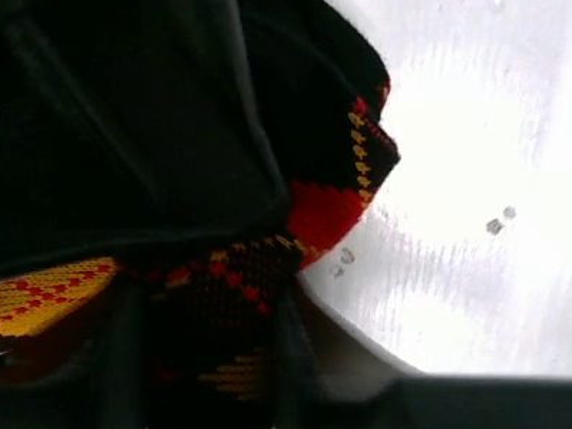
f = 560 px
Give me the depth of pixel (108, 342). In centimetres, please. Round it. 8
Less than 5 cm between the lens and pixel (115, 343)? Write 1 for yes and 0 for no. 0
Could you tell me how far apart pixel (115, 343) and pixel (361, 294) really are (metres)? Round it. 0.09
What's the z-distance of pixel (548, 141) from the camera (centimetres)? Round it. 14
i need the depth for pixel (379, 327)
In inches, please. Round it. 6
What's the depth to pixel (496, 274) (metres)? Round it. 0.15
